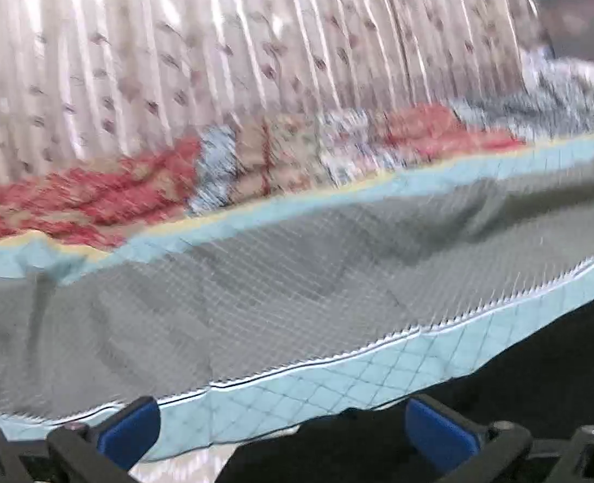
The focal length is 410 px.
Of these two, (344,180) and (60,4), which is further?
(60,4)

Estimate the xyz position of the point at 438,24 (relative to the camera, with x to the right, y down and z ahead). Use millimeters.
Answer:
(472, -754, 1182)

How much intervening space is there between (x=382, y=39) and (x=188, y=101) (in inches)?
24.86

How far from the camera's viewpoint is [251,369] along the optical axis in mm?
421

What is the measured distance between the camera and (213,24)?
1059 mm

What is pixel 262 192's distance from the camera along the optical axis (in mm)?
731

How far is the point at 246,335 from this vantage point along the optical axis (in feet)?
1.54

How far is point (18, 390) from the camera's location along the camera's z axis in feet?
1.39

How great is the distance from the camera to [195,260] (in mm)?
560

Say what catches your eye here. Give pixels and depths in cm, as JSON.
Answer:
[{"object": "pleated curtain", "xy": [197, 41], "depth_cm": 106.4}, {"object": "pants", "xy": [550, 368], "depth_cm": 28.8}, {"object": "red patterned blanket", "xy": [72, 204], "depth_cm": 79.9}]

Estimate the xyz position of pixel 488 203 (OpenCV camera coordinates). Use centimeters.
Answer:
(27.9, -6.3, 55.1)

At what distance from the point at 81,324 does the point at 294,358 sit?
1.021 feet

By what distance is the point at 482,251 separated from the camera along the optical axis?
0.53 m

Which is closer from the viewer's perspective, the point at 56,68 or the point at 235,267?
the point at 235,267

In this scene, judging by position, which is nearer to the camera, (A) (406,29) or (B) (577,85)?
(B) (577,85)

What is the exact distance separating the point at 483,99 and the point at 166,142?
95.0cm

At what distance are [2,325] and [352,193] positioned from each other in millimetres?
561

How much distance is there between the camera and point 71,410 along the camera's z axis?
16.17 inches
